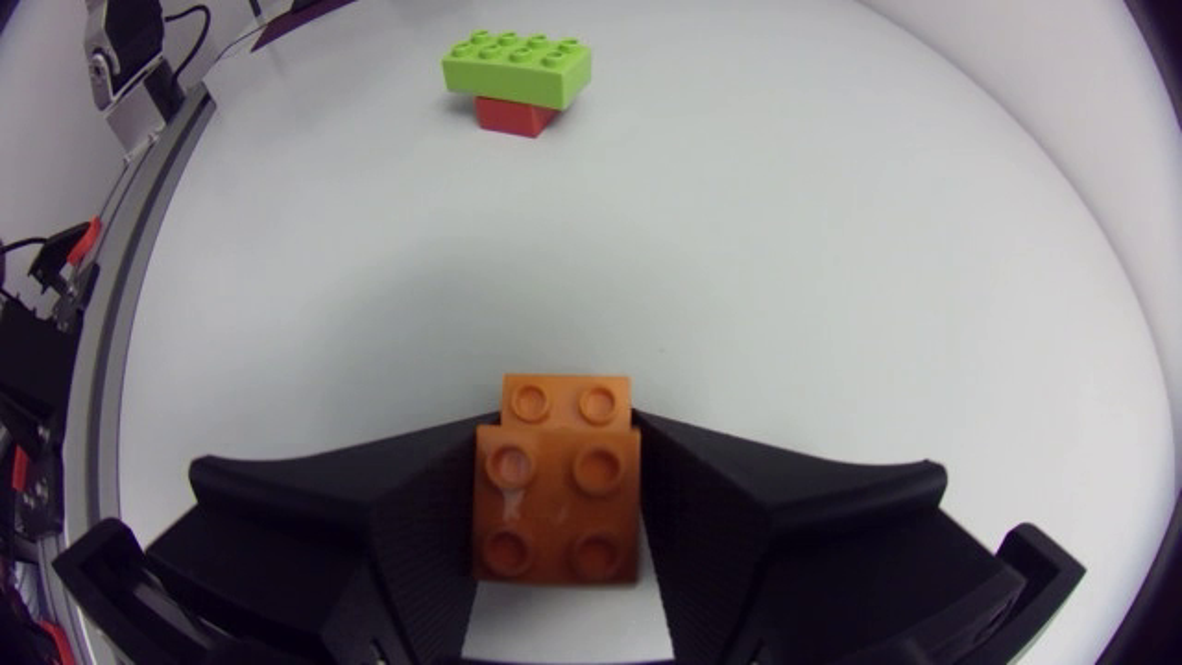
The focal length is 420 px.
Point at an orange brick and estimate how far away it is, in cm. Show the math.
Pixel: (547, 399)
Endpoints: (503, 399), (629, 404)
Apparent size = sqrt((629 - 503)^2 + (404 - 399)^2) = 126 px
Real size ≈ 2.7 cm
Depth = focal length * real size / apparent size = 420 * 2.7 / 126 = 9.0 cm
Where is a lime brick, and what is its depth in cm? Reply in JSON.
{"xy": [530, 71], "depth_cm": 15.5}
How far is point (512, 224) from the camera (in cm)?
15.9
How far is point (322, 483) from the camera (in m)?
0.04
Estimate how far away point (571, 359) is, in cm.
13.0
